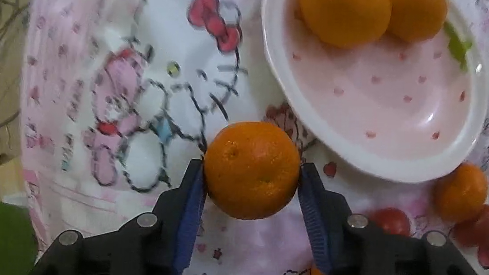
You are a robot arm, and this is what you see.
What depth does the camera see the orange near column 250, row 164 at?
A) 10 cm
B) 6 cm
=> A)
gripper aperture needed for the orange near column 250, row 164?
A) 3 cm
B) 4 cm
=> B)
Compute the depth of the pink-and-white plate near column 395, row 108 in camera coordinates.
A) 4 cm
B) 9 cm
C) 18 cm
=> C)
